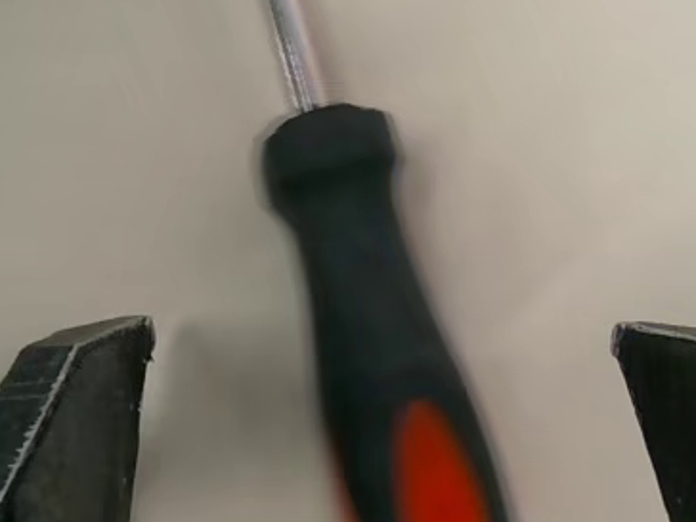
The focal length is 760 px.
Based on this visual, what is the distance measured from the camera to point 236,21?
121 millimetres

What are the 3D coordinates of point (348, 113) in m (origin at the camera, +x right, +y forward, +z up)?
(0.000, 0.117, 0.022)

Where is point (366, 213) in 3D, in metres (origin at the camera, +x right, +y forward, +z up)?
(0.003, 0.114, 0.007)

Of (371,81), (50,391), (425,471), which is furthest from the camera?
(371,81)

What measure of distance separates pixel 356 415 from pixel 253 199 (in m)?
0.038

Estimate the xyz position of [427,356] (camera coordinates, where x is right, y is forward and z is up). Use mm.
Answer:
(11, 109, -14)

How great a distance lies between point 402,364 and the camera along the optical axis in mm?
108

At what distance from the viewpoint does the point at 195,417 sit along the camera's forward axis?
0.113m

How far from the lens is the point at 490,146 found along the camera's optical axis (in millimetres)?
124

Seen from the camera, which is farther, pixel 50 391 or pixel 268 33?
pixel 268 33

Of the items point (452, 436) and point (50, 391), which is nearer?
point (50, 391)

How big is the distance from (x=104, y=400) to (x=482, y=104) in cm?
7.6

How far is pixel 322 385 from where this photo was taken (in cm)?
11.1

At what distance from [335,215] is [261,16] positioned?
35 mm

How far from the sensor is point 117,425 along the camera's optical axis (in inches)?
3.41

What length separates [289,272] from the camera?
12.0cm

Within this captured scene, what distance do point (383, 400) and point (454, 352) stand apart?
0.014 metres

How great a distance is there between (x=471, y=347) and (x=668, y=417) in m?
0.036

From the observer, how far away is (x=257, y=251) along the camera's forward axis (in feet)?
0.391

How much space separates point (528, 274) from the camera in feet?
0.402

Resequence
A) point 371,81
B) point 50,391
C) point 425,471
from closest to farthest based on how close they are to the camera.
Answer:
point 50,391 → point 425,471 → point 371,81

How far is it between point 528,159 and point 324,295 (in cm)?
4.1
